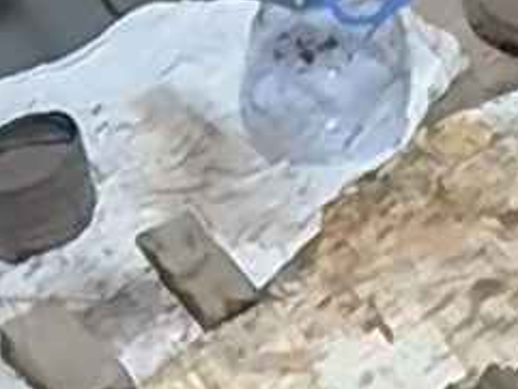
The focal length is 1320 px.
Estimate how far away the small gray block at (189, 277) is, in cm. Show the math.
Opposite edges: (158, 224), (236, 315)
True size ~ 6.0 cm
Apparent size = sqrt((236 - 158)**2 + (315 - 224)**2) = 120 px
Depth = focal length * true size / apparent size = 1320 * 6.0 / 120 = 66.0 cm
